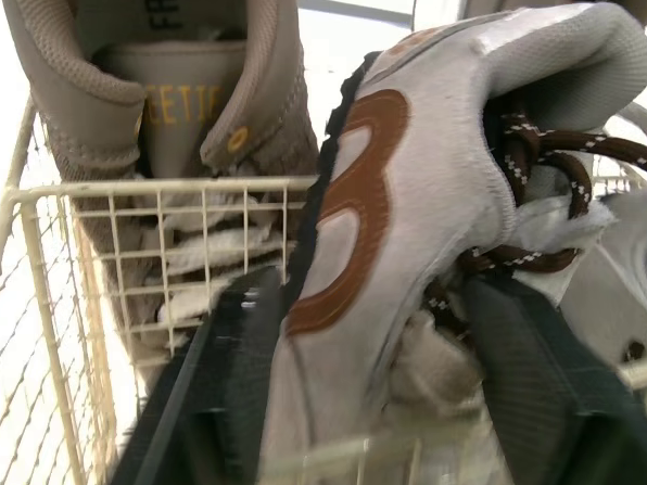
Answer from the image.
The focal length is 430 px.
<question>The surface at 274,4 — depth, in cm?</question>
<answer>13 cm</answer>
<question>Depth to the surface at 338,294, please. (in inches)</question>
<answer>4 in</answer>
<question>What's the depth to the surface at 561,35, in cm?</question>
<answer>8 cm</answer>
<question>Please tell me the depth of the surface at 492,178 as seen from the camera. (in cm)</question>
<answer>8 cm</answer>
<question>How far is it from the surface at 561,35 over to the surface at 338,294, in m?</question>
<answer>0.07 m</answer>
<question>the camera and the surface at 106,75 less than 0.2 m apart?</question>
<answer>Yes</answer>
